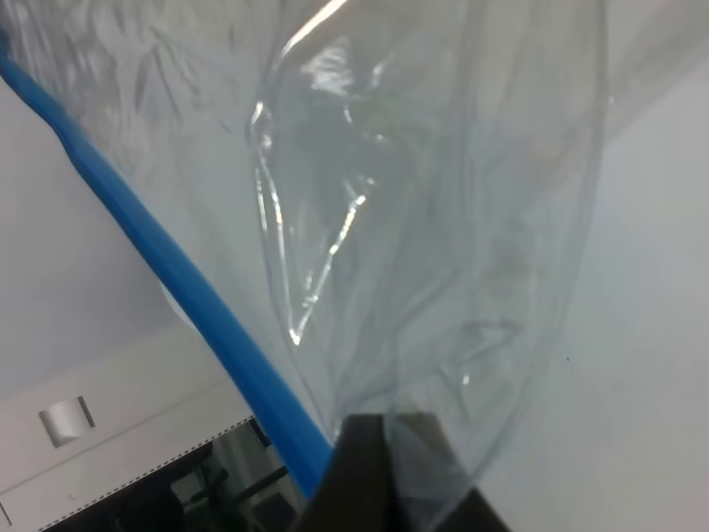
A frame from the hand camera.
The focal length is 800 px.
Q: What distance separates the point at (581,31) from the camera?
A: Approximately 0.194 m.
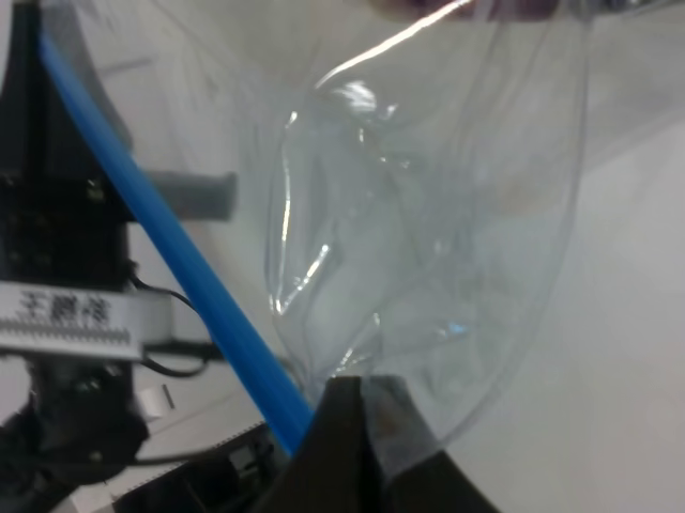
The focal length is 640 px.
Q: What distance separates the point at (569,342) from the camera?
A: Approximately 0.236 m.
